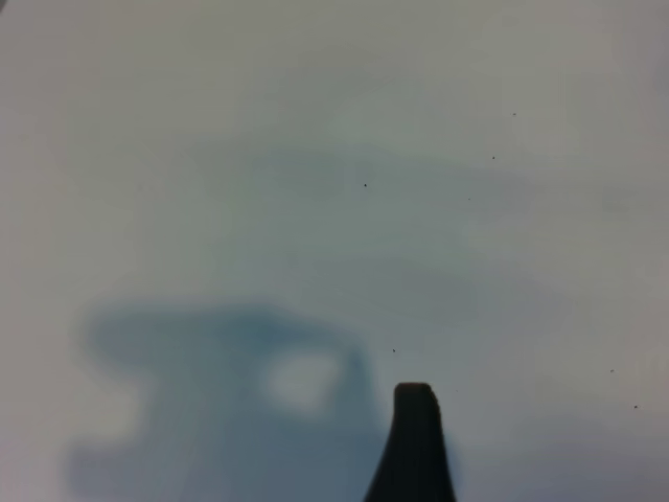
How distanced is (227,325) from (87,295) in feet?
0.24

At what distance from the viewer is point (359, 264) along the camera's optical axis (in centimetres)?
29.1

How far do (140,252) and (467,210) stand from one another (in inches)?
7.11

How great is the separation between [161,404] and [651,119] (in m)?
0.33

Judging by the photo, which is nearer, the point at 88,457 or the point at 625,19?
the point at 88,457

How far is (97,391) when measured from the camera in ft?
0.86

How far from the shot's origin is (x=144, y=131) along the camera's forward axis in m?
0.32

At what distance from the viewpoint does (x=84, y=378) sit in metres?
0.26

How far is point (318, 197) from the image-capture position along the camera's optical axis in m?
0.30

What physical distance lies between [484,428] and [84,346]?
0.20 metres

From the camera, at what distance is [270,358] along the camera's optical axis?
10.68 inches

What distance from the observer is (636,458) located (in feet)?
0.86

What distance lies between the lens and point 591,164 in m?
0.32

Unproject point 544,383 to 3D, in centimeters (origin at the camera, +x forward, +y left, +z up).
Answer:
(27.3, -10.2, -7.4)

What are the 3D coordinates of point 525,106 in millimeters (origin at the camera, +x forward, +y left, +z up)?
(335, -114, 81)

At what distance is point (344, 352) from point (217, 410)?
67 millimetres

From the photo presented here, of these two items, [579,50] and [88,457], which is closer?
[88,457]

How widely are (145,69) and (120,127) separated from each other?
43mm

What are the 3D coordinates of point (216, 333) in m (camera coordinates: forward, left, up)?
(0.275, 0.063, -0.049)

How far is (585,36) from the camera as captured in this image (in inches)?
14.12
